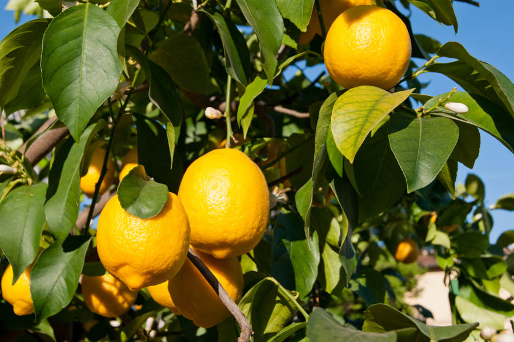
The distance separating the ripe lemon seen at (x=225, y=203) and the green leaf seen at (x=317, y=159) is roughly 7.6 cm.
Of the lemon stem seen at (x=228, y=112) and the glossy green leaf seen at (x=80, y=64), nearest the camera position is the glossy green leaf.
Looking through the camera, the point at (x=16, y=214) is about 57.4 cm away.
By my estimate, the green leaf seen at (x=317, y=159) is 52.2 cm from the camera.
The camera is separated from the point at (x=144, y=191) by 51.1 cm.
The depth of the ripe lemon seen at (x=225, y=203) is 52.3 cm.
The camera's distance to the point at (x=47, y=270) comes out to 56.9 cm.
